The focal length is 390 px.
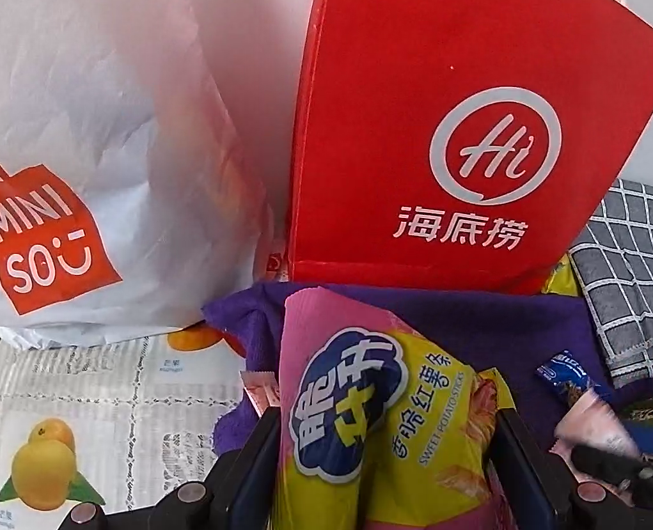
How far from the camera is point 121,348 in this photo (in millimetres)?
255

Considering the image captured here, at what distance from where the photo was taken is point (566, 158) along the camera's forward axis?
0.692 ft

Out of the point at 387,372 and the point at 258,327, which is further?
the point at 258,327

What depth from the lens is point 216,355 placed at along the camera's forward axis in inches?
10.32

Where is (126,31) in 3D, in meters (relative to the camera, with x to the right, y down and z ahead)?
(-0.084, -0.095, 0.123)

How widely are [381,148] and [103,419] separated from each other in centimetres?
24.0

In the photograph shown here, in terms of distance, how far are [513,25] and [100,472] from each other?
33.8cm

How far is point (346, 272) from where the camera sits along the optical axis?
0.906 feet

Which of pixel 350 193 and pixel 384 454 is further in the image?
pixel 350 193

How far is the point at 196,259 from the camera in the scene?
0.23m

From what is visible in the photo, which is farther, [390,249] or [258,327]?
[390,249]

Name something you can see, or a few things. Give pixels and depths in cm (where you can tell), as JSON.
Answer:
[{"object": "white Miniso bag", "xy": [32, 126]}, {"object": "fruit-print tablecloth", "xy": [77, 414], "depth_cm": 21.5}, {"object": "purple cloth", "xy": [462, 318], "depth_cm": 28.6}, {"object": "red Hi paper bag", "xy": [462, 126], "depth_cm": 19.7}]

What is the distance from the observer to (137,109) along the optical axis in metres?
0.14

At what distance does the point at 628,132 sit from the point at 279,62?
24.9 centimetres

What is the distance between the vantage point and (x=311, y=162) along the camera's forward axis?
0.695 feet

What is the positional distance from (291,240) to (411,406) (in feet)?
0.62

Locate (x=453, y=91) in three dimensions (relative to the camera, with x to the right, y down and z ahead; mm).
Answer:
(61, -91, 181)

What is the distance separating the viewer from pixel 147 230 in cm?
18.7
